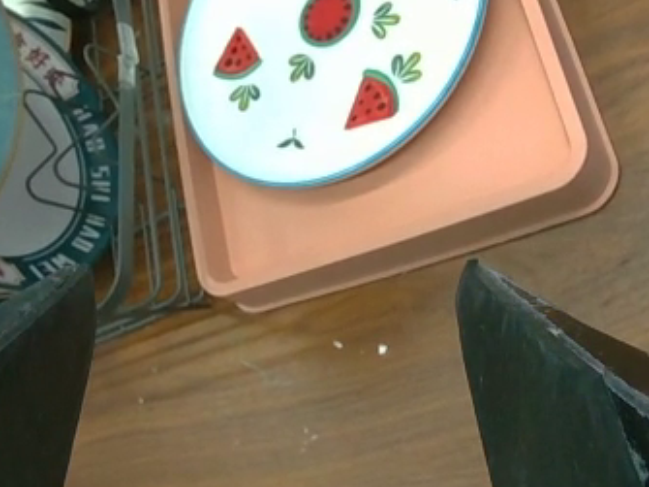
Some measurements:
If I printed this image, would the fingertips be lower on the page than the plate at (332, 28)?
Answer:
yes
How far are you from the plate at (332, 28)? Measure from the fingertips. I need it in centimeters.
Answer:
31.5 cm
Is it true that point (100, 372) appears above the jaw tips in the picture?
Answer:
no
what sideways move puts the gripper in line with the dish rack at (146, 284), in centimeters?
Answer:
9.0 cm left
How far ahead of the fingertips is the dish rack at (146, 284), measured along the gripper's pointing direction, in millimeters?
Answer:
199 mm
